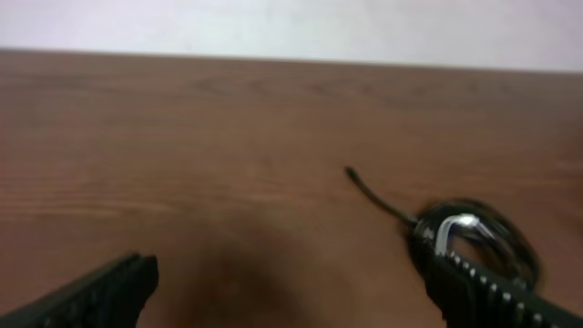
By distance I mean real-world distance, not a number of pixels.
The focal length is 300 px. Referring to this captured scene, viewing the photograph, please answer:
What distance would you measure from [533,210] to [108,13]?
0.70 metres

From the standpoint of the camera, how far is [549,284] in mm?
316

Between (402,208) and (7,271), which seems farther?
(402,208)

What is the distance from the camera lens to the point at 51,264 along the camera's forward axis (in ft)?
0.86

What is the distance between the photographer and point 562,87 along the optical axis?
673mm

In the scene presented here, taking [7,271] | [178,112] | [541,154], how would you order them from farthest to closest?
[541,154] → [178,112] → [7,271]

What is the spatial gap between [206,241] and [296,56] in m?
0.42

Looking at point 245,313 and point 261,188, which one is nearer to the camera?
point 245,313

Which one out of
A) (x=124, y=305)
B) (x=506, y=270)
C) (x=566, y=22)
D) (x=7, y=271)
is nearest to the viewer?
(x=124, y=305)

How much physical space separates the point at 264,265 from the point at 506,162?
0.41 metres

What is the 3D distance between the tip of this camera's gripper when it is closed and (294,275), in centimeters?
20.5

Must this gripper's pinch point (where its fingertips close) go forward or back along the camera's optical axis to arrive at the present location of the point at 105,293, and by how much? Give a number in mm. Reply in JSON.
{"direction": "back", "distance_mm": 21}

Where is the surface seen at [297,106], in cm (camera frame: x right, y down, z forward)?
(0.6, -9.4, 48.0)

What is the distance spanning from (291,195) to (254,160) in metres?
0.07

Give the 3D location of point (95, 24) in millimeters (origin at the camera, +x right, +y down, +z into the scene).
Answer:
(-330, -233, 486)

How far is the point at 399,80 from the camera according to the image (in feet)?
1.93

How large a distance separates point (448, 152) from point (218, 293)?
38.2 cm

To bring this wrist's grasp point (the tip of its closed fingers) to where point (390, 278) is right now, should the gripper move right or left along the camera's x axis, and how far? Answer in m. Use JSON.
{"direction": "right", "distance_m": 0.098}

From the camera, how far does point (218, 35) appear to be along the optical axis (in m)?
0.54

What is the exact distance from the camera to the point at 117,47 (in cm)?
51.9

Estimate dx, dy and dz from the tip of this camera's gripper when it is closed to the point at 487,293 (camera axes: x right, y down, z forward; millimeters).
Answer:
(49, -2, -23)

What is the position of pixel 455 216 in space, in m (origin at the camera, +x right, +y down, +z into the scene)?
(0.180, 0.058, 0.328)

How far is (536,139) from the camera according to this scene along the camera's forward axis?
1.667 ft

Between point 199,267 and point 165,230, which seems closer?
point 199,267

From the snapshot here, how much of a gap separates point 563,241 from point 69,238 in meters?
0.55

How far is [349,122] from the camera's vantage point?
0.47 meters

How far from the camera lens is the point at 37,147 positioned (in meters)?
0.35
